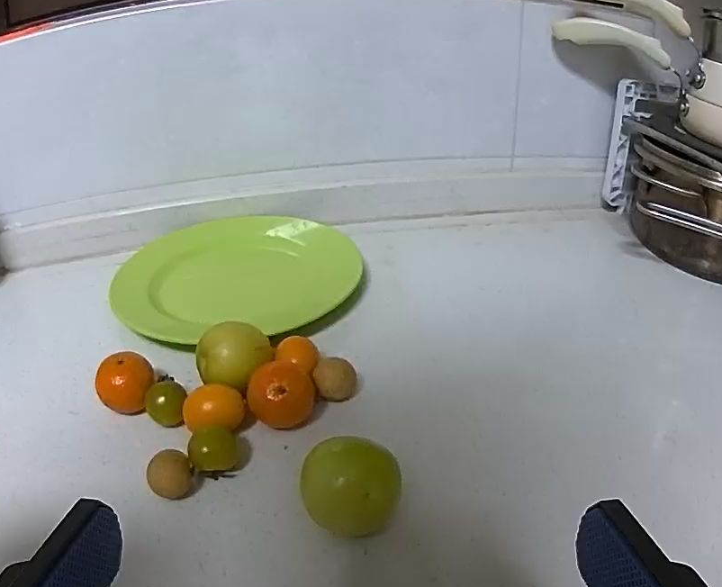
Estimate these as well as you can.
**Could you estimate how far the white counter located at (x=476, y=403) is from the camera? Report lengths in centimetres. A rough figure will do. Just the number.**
35

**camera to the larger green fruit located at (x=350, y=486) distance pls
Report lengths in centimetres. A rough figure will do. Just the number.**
24

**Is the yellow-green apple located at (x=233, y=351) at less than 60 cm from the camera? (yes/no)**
yes

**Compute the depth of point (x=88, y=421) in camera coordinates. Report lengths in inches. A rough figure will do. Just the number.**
13

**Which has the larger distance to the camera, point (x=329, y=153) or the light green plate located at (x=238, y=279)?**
point (x=329, y=153)

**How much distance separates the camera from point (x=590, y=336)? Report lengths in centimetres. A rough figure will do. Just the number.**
41

